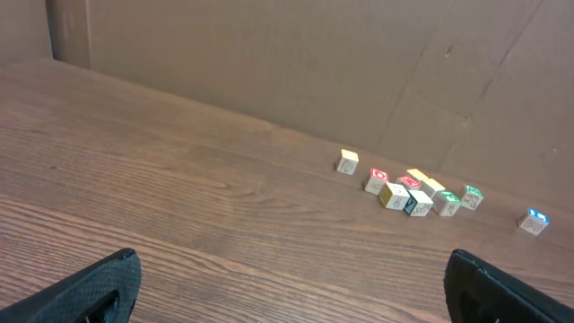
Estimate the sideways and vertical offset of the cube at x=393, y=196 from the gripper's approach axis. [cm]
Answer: 16.0 centimeters to the right, 16.8 centimeters down
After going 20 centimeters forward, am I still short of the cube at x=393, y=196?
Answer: Yes
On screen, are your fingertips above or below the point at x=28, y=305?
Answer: Above
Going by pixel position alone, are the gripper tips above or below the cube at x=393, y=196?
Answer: Below
